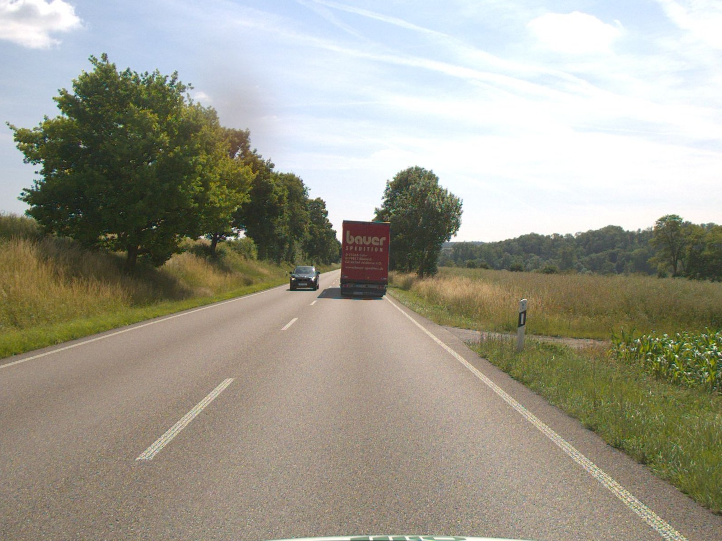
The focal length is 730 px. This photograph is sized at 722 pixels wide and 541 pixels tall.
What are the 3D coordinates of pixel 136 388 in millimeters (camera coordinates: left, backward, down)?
(2825, -9199, 1415)

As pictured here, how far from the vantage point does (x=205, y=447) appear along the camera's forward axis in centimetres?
629

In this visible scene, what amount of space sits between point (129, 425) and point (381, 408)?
8.62ft

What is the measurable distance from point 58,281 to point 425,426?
64.4 ft

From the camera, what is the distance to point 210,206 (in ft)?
107

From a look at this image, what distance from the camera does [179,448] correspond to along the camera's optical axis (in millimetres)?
6178

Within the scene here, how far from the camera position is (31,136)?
3001 cm

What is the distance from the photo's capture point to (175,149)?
28190 millimetres

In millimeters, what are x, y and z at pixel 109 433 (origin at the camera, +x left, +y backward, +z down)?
(2285, -6668, 1421)

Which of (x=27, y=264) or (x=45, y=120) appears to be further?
(x=45, y=120)

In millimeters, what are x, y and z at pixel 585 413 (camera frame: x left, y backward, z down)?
(-2368, -7666, 1434)

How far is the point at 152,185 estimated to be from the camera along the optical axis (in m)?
27.3

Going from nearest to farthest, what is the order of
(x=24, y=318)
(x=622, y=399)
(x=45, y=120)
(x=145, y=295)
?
(x=622, y=399) → (x=24, y=318) → (x=145, y=295) → (x=45, y=120)

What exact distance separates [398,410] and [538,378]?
2760mm

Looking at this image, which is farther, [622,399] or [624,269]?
[624,269]

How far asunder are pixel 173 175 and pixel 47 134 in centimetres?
563

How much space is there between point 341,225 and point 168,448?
105ft

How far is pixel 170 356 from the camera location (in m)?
12.4

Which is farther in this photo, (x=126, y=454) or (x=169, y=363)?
(x=169, y=363)

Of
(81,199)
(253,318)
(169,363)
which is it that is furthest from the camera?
(81,199)

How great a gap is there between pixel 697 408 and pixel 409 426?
3680 mm

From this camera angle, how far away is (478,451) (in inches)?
242

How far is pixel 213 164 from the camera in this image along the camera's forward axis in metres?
29.7
